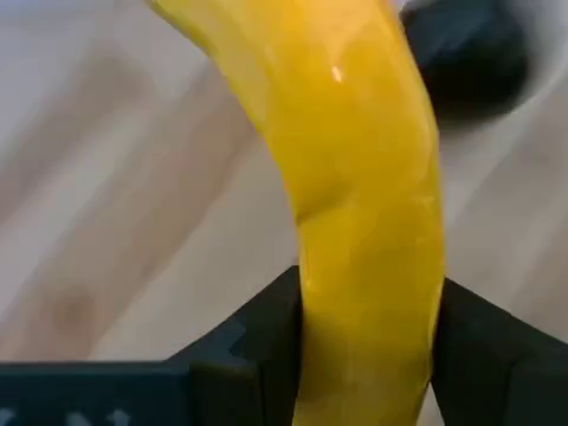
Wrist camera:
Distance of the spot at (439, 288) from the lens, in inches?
3.0 inches
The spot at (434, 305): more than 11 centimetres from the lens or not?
no
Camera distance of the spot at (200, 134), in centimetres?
17.7 centimetres
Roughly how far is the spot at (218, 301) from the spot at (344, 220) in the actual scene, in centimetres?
11.8 centimetres
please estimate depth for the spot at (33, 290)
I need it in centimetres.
18.0 centimetres
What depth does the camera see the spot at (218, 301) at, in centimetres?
17.5 centimetres
